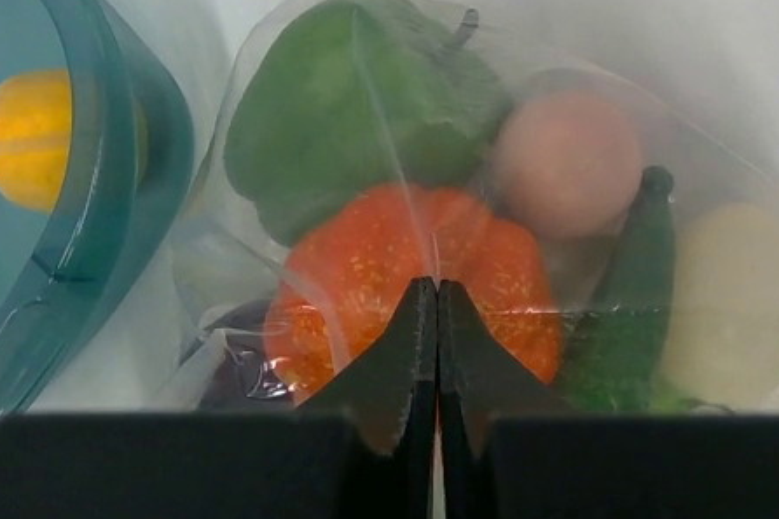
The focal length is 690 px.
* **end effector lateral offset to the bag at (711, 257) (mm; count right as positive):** 87
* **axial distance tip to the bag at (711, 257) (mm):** 46
